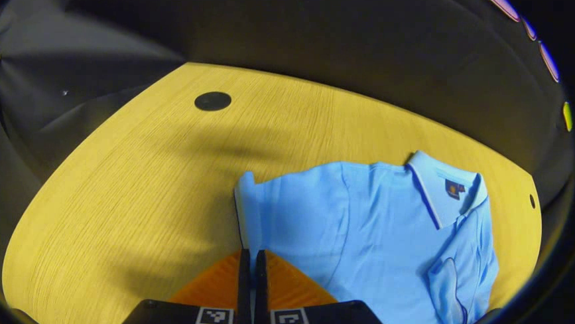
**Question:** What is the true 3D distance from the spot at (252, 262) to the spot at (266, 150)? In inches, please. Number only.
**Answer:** 6

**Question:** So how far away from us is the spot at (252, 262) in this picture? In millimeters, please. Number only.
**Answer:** 130

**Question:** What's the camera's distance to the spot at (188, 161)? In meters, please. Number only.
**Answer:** 0.21

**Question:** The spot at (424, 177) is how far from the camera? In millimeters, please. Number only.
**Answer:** 238

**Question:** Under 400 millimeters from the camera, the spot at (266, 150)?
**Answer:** Yes.

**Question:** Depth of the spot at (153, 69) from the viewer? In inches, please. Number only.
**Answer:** 12

